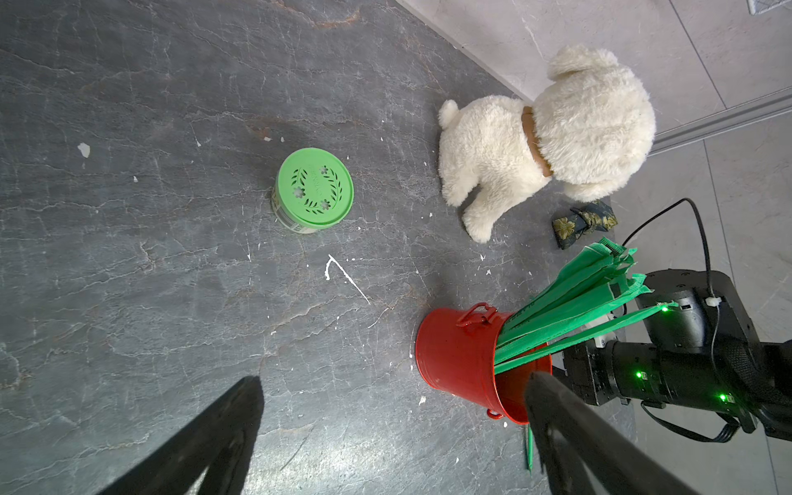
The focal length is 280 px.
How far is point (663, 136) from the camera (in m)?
0.702
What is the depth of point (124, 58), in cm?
22.4
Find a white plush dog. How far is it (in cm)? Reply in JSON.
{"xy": [587, 131], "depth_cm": 28.0}
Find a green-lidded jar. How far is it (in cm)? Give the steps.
Location: (314, 191)
Edge pixels: (276, 181), (352, 202)
Apparent size = sqrt((352 - 276)**2 + (202 - 181)**2) = 79 px
Real size ~ 6.6 cm
Depth = focal length * real size / apparent size = 280 * 6.6 / 79 = 23.4 cm
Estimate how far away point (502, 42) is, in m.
0.496
